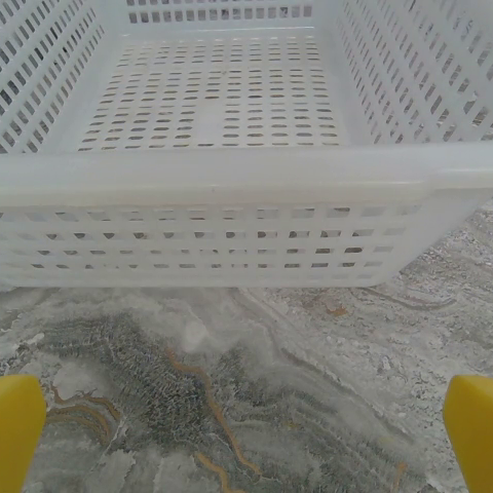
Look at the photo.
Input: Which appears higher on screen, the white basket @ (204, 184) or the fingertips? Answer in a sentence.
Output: In the 2D image, the white basket @ (204, 184) appears higher than the fingertips.
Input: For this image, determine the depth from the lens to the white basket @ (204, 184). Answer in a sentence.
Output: It's about 9.0 centimeters away.
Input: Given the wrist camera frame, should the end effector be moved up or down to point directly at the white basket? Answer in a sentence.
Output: The gripper should go up.
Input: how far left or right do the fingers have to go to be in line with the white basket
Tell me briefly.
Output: Around 0.8 centimeters left.
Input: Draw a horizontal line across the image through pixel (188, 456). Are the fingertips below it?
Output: No.
